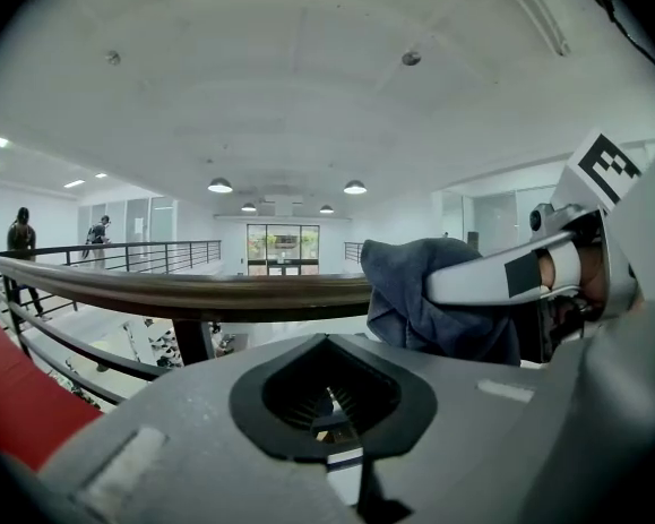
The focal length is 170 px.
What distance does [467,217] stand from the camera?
3.64m

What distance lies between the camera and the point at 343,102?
7.766 ft

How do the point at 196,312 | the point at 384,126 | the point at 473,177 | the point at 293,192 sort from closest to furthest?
the point at 196,312 → the point at 473,177 → the point at 384,126 → the point at 293,192

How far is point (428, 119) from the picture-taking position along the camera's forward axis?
246.1 centimetres

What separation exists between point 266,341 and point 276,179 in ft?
18.60

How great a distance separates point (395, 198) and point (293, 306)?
16.299 feet

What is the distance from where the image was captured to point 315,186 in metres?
6.00

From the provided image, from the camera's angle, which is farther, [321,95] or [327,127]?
[327,127]

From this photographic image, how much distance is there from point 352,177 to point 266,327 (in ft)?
21.44

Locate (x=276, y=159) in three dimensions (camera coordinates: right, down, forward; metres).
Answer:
(-1.409, -2.848, 4.159)

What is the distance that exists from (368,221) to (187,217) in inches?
244.29

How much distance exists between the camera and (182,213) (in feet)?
13.45

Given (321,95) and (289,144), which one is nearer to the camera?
(321,95)

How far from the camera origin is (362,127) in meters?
3.02

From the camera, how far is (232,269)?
725.0 centimetres

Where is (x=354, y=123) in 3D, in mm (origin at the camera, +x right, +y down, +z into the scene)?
(577, -2867, 2922)

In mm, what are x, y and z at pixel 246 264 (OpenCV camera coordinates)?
(-3752, 127, 7436)

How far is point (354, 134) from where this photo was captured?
10.655 feet

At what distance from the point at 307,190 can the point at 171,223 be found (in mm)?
4819

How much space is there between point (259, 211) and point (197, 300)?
770.8cm

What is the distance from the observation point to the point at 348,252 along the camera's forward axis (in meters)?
7.93

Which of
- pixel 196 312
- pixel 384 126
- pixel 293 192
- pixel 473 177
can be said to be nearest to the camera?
pixel 196 312

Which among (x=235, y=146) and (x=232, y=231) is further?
(x=232, y=231)
